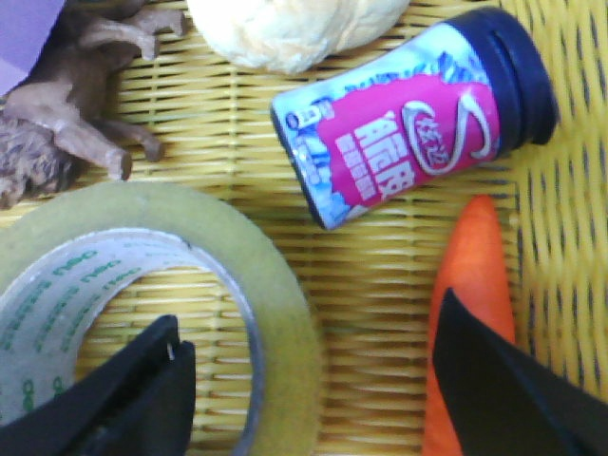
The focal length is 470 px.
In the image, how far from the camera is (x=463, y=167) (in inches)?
6.20

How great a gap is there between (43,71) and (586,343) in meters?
0.20

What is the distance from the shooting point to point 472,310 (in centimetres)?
14.6

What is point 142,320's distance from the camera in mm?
182

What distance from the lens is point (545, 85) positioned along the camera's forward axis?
0.14 metres

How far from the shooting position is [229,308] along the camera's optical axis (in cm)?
17.9

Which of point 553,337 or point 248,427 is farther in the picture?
point 553,337

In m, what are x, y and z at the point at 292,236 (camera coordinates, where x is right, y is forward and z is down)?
(-0.003, 0.185, 0.008)

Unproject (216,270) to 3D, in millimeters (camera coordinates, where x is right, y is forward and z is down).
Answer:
(-24, 131, 15)

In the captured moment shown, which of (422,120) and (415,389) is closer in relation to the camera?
(422,120)

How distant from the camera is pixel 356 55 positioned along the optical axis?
0.19 metres

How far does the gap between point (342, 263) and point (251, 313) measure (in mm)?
64

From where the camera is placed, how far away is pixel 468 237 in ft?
0.52

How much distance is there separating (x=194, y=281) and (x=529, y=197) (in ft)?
0.42

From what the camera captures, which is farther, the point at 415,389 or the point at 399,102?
the point at 415,389

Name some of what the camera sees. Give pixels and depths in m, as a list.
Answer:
- tape (281, 286): 0.128 m
- pink-labelled bottle (409, 123): 0.143 m

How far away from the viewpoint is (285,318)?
12.5cm
